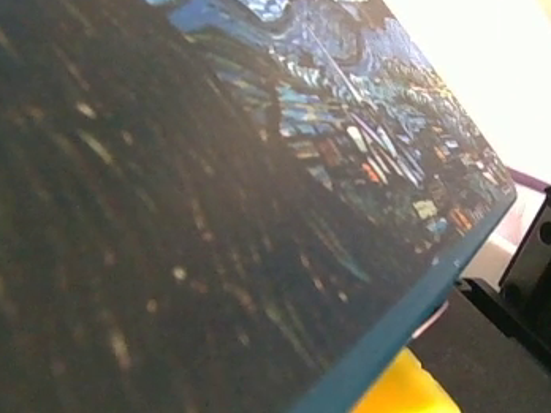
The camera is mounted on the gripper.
Operator: How far back from the lens is the surface at (491, 102)? Reply in plain English.
Robot: In camera coordinates, the surface at (491, 102) has a depth of 413 millimetres.
Operator: How far back from the lens is the surface at (528, 363)? Reply in plain English.
Robot: In camera coordinates, the surface at (528, 363) has a depth of 127 millimetres.
Operator: How far back from the lens is the surface at (399, 390)? Reply in plain English.
Robot: In camera coordinates, the surface at (399, 390) has a depth of 103 millimetres.
Operator: How far back from the lens is the surface at (483, 109)? Reply in plain English.
Robot: In camera coordinates, the surface at (483, 109) has a depth of 401 millimetres.
Operator: How far back from the lens is the surface at (485, 102)? Reply in plain English.
Robot: In camera coordinates, the surface at (485, 102) has a depth of 407 millimetres.
Operator: How far back from the lens is the surface at (523, 371)? Reply in plain English.
Robot: In camera coordinates, the surface at (523, 371) has a depth of 123 millimetres.
Operator: Compute the depth of the surface at (464, 394) in camera coordinates. Reply in plain English.
Robot: Measured from the camera, the surface at (464, 394) is 107 millimetres away.
Operator: Estimate the distance that separates the surface at (399, 390) and the surface at (464, 394). Reply in plain English.
Robot: The actual distance between the surface at (399, 390) and the surface at (464, 394) is close to 13 millimetres.
